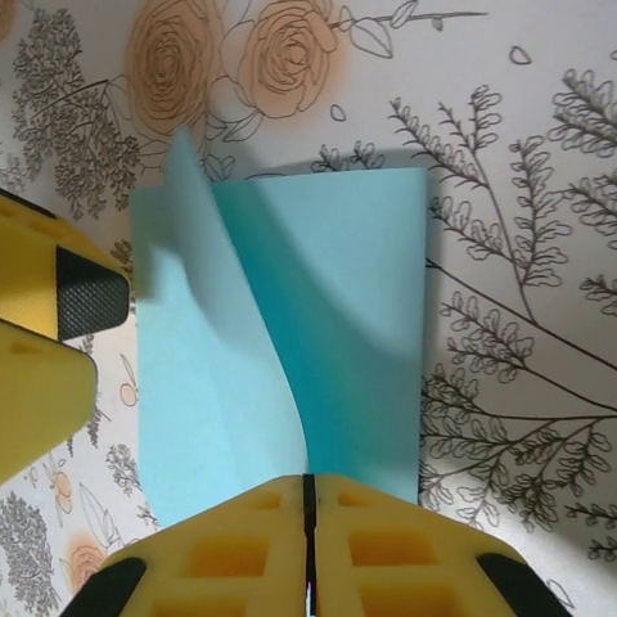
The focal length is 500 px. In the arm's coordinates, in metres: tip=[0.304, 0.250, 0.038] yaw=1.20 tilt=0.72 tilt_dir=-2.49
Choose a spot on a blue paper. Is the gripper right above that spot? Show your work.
Blue paper: pixel (280, 286)
Going straight down, the gripper lands at: (370, 459)
Gap right in the picture ≈ -0.022 m
Gap up in the picture ≈ 0.038 m
Picture right, in the arm's axes = (cos(yaw), sin(yaw)) = (cos(1.20), sin(1.20)) = (0.362, 0.932)
Picture up, in the arm's axes = (-sin(yaw), cos(yaw)) = (-0.932, 0.362)
Move = gap right × picture right + gap up × picture up = -0.022 × (0.362, 0.932) + 0.038 × (-0.932, 0.362) = (-0.043, -0.007) m
Target = tip + move = (0.304, 0.250) + (-0.043, -0.007) = (0.261, 0.243) m
Length of the move = √((-0.043)² + (-0.007)²) = 0.044 m
Lined up (within 0.02 m)? 0.044 ≥ 0.02, so no
